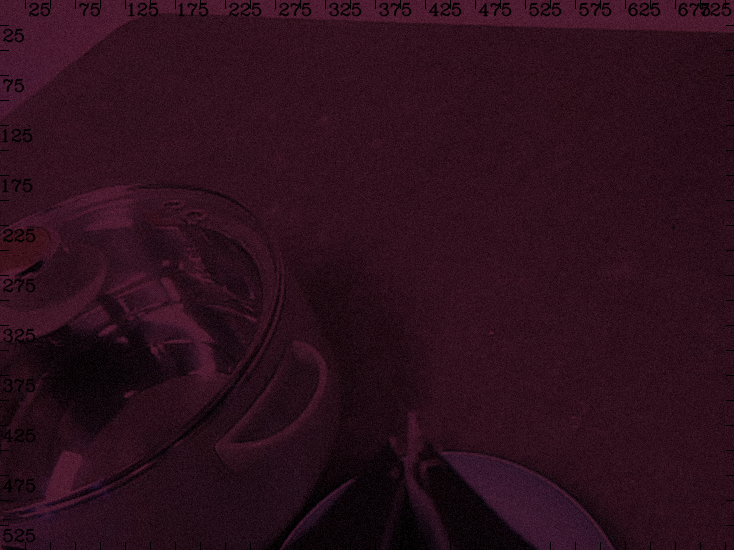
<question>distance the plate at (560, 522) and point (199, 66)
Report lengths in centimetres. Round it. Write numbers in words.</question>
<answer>Seventy-two centimetres.</answer>
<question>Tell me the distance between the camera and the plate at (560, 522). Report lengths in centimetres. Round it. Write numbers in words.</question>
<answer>Thirty-nine centimetres.</answer>
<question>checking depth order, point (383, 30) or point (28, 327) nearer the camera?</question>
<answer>Point (28, 327).</answer>
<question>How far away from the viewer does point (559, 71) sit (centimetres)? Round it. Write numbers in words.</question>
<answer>Seventy-three centimetres.</answer>
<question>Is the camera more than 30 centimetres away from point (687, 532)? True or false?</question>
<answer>True.</answer>
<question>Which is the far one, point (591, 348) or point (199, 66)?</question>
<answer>Point (199, 66).</answer>
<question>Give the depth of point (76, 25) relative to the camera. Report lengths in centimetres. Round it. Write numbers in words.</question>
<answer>One hundred seventeen centimetres.</answer>
